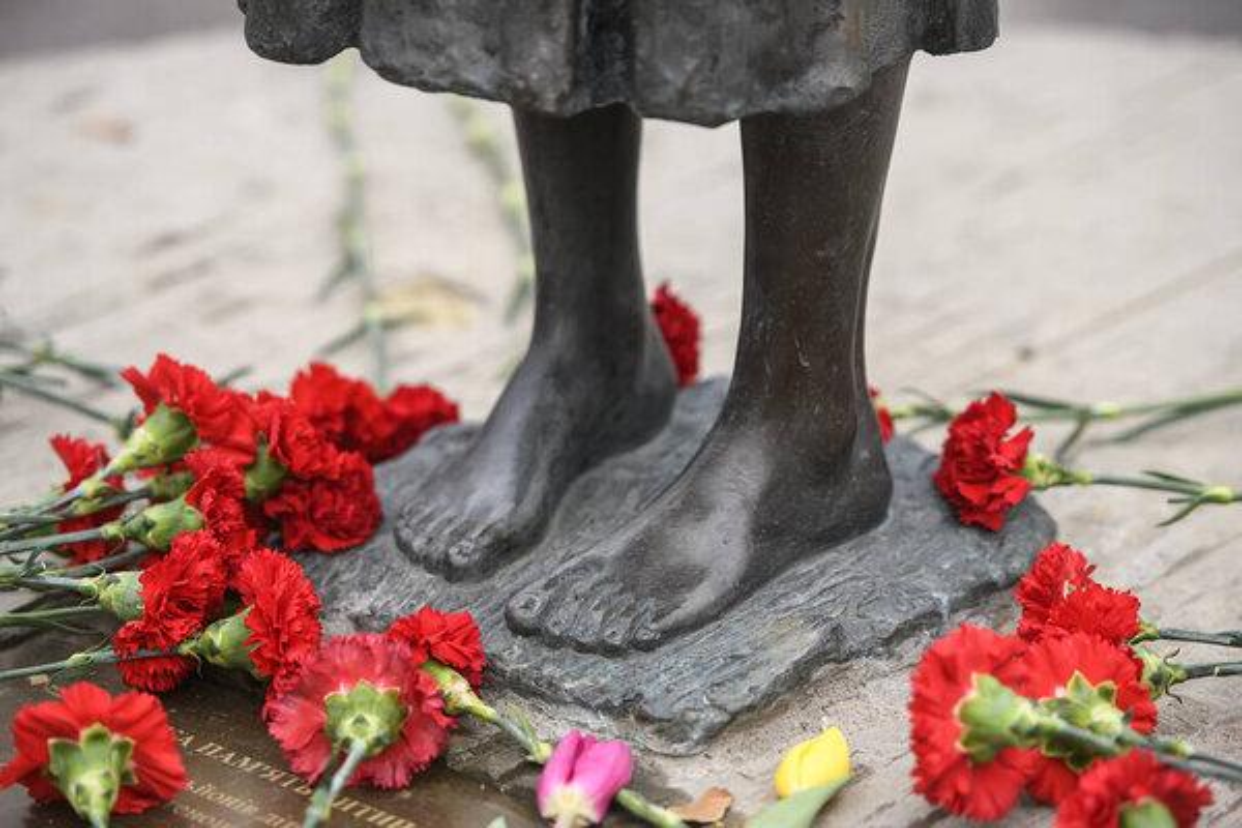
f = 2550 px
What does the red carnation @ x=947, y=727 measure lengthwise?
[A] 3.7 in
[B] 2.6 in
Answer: B
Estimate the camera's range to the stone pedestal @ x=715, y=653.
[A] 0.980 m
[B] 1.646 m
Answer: A
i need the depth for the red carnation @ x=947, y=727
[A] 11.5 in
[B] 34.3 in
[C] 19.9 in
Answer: B
